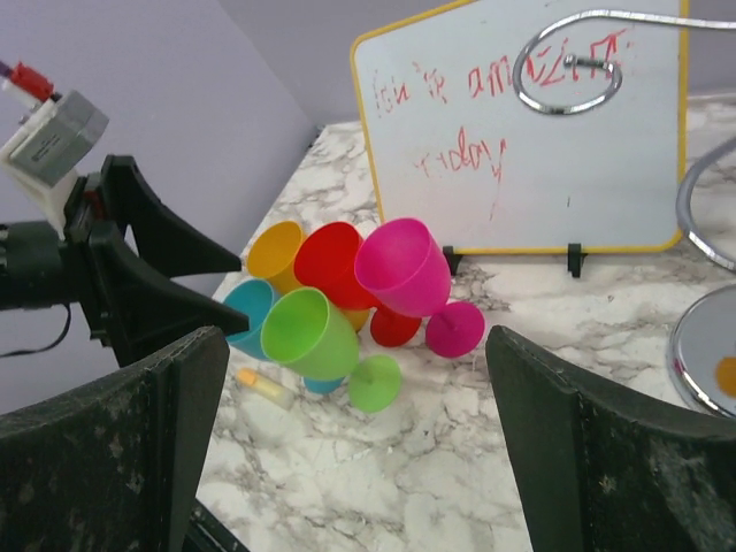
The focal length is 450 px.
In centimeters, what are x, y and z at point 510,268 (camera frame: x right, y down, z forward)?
(17.0, -1.3, 55.4)

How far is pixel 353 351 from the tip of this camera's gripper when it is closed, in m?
0.326

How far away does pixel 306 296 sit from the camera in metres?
0.470

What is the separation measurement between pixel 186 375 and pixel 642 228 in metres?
0.469

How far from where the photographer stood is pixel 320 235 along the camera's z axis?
20.08 inches

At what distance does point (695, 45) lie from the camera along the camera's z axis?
0.507 metres

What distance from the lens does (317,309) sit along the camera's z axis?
480 millimetres

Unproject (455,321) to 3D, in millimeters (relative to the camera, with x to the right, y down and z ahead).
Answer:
(102, 51, 547)

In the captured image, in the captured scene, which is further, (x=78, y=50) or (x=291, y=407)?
(x=78, y=50)

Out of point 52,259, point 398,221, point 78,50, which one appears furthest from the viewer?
point 78,50

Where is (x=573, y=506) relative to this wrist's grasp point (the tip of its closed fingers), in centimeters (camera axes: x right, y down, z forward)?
(4.4, 2.4, -6.4)

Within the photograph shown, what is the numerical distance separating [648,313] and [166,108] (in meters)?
0.786

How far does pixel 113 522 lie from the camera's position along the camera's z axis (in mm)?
84

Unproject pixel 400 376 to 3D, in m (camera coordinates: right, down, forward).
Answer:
(0.035, 0.118, 0.548)

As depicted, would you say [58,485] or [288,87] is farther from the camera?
[288,87]

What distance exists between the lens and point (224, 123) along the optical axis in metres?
0.861

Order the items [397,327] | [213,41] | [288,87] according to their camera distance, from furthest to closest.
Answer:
[288,87] → [213,41] → [397,327]

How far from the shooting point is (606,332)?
1.496ft

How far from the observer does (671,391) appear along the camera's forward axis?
0.402 m

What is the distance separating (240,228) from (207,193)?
3.84 inches

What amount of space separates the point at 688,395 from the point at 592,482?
39.3cm

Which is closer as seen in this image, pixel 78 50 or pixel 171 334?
pixel 171 334

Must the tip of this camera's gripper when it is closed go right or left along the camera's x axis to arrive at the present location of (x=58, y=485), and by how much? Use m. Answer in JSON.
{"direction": "left", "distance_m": 0.043}

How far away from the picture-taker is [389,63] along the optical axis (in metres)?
0.536

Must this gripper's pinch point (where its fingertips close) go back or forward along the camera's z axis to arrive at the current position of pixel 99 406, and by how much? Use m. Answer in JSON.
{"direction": "back", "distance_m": 0.067}

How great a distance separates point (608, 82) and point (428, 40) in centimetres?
19.7

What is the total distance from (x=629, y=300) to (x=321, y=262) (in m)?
0.333
